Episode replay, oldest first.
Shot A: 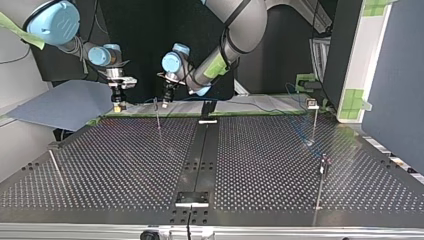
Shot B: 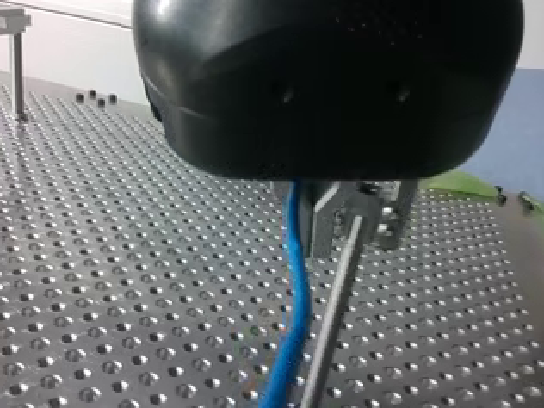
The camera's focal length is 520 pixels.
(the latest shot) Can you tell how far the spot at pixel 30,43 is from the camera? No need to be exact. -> ~1206 mm
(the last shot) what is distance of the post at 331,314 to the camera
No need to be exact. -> ~215 mm
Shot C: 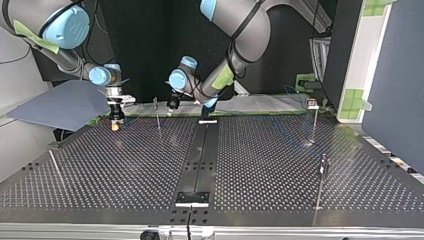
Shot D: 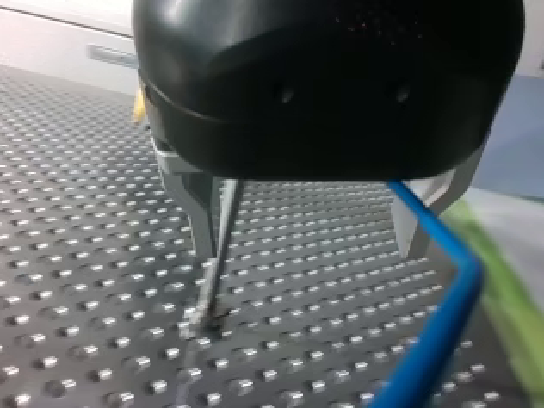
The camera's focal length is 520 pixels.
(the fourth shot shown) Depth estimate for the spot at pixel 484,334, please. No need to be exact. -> ~281 mm
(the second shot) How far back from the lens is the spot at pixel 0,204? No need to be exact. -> ~395 mm
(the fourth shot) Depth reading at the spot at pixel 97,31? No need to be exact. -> ~1078 mm
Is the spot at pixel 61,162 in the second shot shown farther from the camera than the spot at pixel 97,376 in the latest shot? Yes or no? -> yes
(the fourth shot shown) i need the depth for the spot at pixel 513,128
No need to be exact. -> ~851 mm
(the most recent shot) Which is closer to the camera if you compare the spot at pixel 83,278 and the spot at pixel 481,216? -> the spot at pixel 83,278
